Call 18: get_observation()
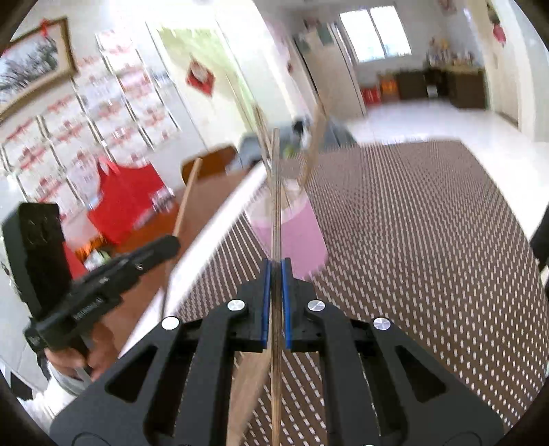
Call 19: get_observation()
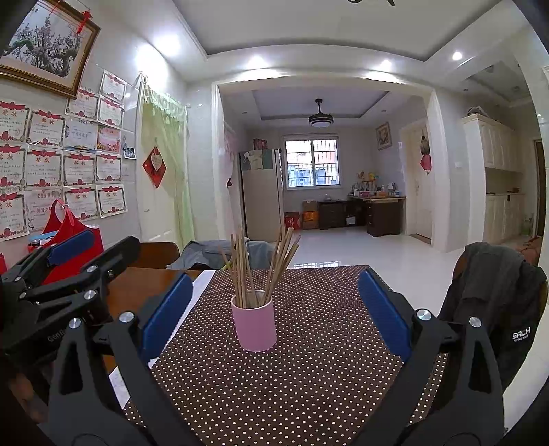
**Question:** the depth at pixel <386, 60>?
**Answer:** 69.7in

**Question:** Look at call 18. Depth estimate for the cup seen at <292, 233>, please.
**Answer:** 9.9in

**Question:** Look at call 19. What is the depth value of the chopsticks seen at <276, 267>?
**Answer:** 14.6in

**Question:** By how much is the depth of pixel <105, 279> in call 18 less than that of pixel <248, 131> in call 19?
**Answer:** 176.6in

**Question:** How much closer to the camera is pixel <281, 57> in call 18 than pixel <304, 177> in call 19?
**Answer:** 112.2in

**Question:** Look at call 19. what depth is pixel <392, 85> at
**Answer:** 84.8in

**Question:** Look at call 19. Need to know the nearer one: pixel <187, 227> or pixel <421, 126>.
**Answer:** pixel <187, 227>

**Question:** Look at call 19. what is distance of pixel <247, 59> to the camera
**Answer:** 75.8in

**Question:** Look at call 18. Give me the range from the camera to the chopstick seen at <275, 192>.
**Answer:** 5.5in

